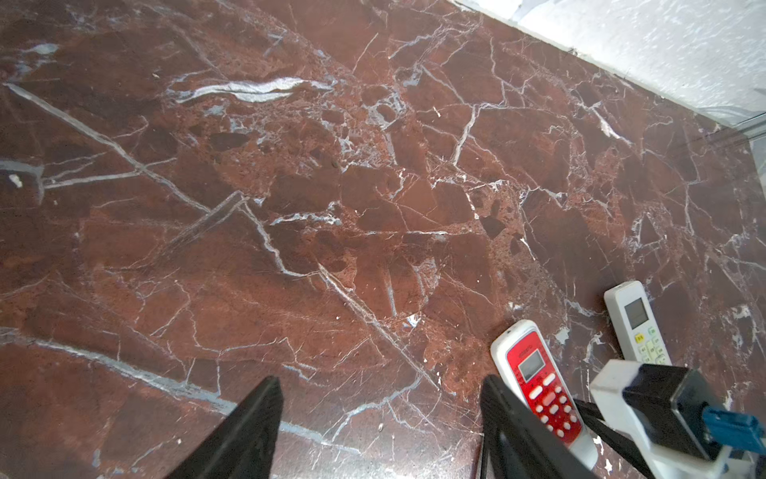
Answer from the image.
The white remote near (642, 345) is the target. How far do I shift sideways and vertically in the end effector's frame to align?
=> 29.0 centimetres right, 14.3 centimetres down
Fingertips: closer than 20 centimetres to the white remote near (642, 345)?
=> no
